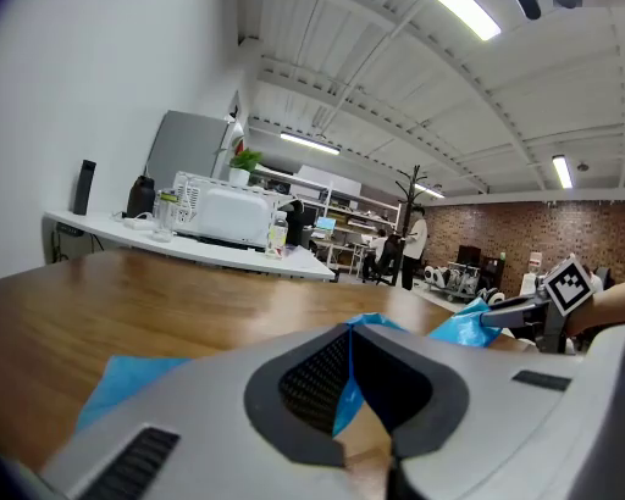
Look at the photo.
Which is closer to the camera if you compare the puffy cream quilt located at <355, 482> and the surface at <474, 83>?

No puffy cream quilt visible.

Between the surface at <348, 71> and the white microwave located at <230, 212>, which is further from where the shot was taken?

surface at <348, 71>

